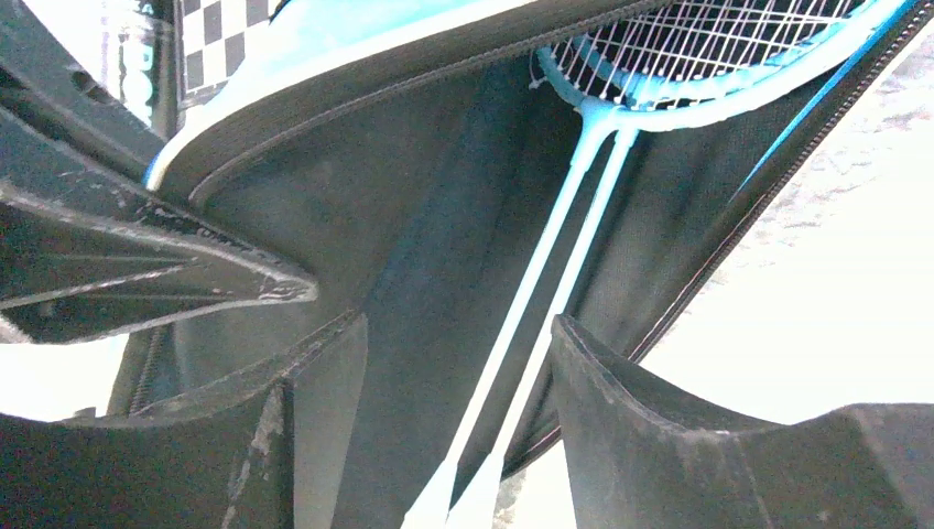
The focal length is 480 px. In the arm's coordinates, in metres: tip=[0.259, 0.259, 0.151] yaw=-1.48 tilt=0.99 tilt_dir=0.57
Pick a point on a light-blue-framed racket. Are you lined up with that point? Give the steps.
Light-blue-framed racket: at (682, 66)
Where the gripper would land if lowered straight down: (612, 290)
Gap right in the picture ≈ 0.039 m
Gap up in the picture ≈ 0.109 m
Picture right, in the arm's axes = (cos(yaw), sin(yaw)) = (cos(-1.48), sin(-1.48)) = (0.091, -0.996)
Picture up, in the arm's axes = (-sin(yaw), cos(yaw)) = (0.996, 0.091)
Move = gap right × picture right + gap up × picture up = 0.039 × (0.091, -0.996) + 0.109 × (0.996, 0.091) = (0.112, -0.029) m
Target = tip + move = (0.259, 0.259) + (0.112, -0.029) = (0.371, 0.230) m
Length of the move = √(0.112² + (-0.029)²) = 0.116 m
Lined up (within 0.02 m)? 0.116 ≥ 0.02, so no
